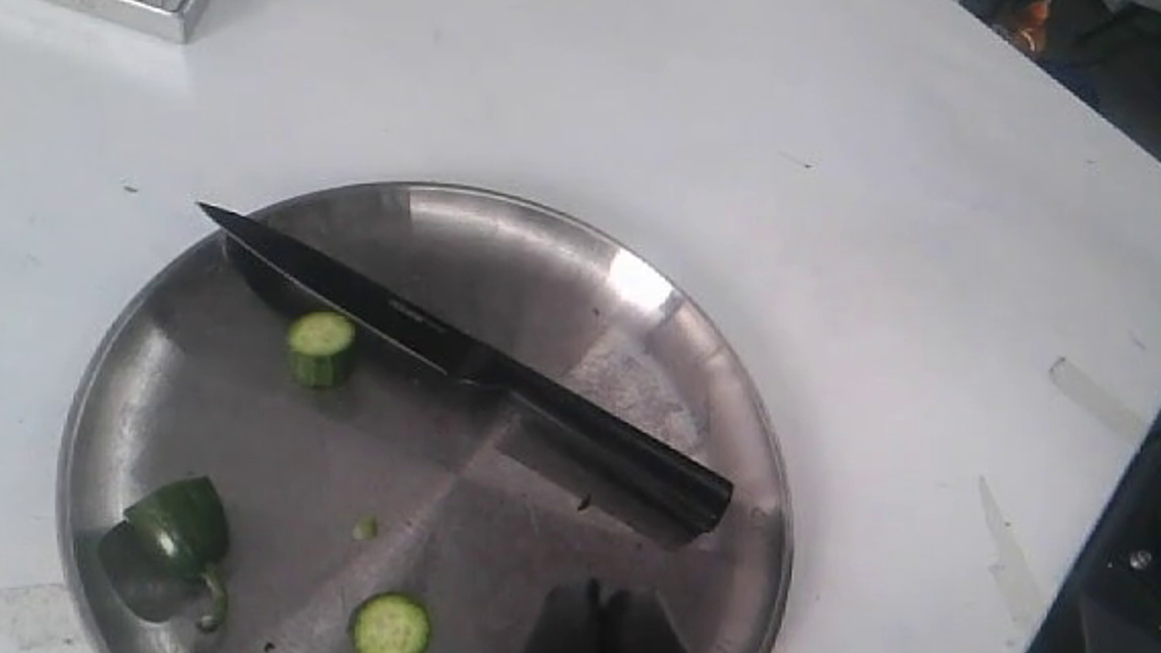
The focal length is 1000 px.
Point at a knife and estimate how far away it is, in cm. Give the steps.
Position in the image: (631, 458)
Opposite edges: (226, 233), (721, 514)
Size in pixels = √((721 - 226)² + (514 - 233)²) = 569 px
True size ≈ 22.4 cm
Distance = focal length × true size / size in pixels = 1000 × 22.4 / 569 = 39.4 cm
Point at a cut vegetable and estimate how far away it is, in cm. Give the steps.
Position in the image: (323, 335)
Opposite edges: (321, 313), (321, 386)
Size in pixels = 386 - 313 = 73 px
True size ≈ 2.8 cm
Distance = focal length × true size / size in pixels = 1000 × 2.8 / 73 = 38.4 cm
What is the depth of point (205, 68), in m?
0.471
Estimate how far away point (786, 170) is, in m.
0.550
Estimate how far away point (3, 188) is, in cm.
40.5
